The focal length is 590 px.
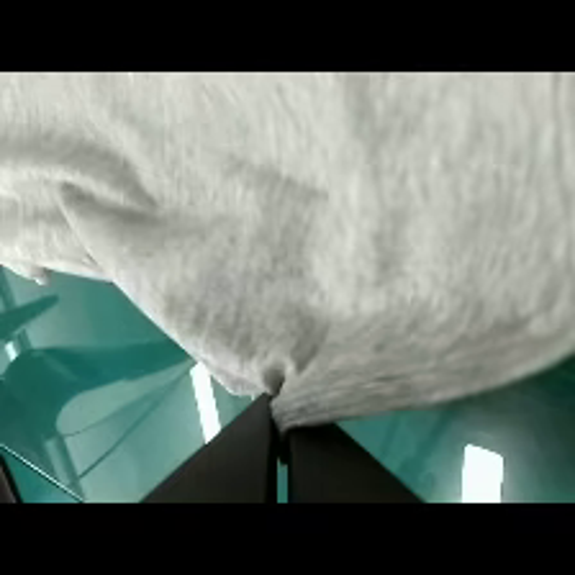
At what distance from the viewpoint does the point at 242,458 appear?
12.1 centimetres

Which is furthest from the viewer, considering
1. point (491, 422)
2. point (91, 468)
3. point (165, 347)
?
point (91, 468)

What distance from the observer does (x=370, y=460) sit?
119 mm

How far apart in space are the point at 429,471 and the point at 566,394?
56 mm

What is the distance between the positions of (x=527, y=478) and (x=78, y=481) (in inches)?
11.87

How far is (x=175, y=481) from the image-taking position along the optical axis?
112mm

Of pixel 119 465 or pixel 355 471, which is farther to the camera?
pixel 119 465

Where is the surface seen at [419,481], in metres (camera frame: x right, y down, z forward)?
(0.057, 0.054, 0.197)

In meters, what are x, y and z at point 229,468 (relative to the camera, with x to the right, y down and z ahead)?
(-0.004, 0.029, 0.116)

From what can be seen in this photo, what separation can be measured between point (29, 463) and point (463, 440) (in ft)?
1.17

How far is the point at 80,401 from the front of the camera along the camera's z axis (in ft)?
1.10

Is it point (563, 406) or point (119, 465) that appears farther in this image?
point (119, 465)

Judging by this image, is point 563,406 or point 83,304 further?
point 83,304

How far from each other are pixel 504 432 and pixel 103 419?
22.2 centimetres

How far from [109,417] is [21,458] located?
16.9cm

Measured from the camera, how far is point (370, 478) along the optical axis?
0.11 m

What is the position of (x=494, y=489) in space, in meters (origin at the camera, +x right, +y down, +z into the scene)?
(0.074, 0.051, 0.178)

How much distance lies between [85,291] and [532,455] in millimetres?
199

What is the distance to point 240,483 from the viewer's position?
0.11 meters

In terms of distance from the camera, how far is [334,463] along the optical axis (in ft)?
0.39

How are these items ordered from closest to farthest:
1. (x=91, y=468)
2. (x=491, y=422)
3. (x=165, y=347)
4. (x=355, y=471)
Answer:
(x=355, y=471) → (x=491, y=422) → (x=165, y=347) → (x=91, y=468)

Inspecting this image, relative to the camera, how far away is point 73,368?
32.4 cm

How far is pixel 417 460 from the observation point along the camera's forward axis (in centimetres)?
19.4
